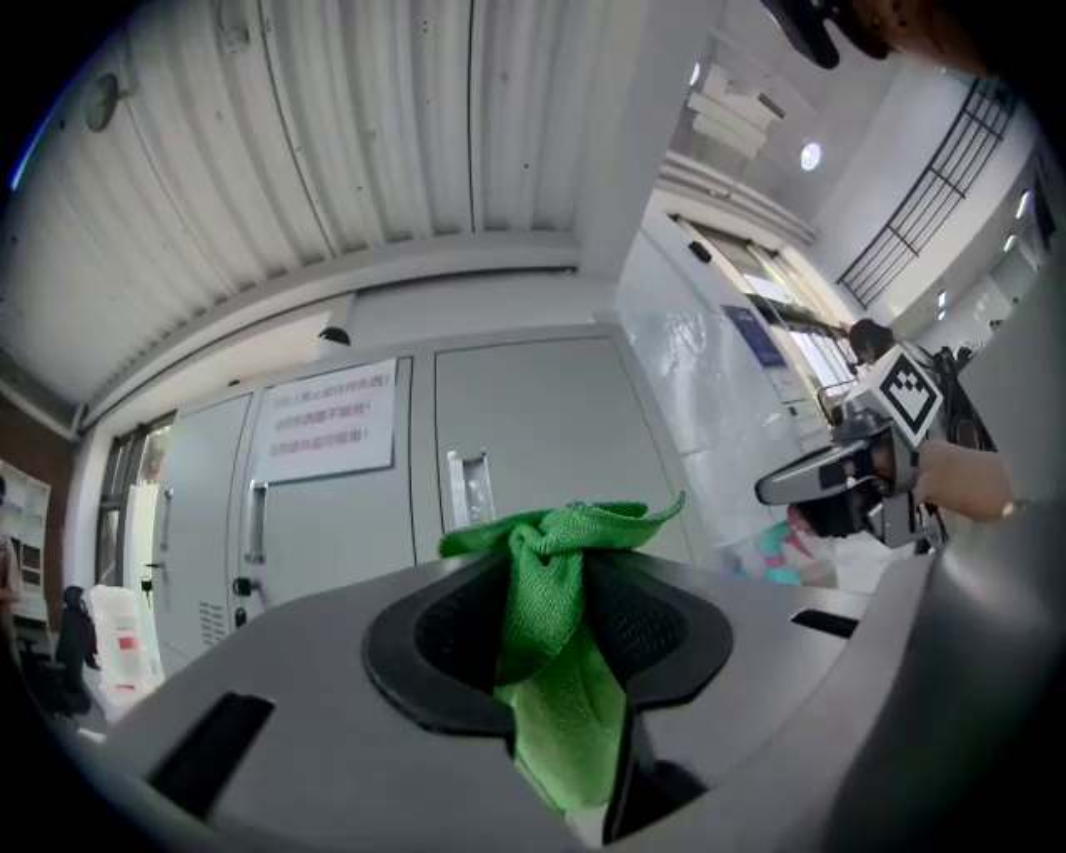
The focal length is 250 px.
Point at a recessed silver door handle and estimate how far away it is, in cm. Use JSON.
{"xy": [470, 487], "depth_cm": 25.9}
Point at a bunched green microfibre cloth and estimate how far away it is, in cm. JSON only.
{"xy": [568, 537], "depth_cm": 8.4}
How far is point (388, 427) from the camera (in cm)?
27.5
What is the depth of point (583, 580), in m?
0.08
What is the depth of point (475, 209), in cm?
94.9
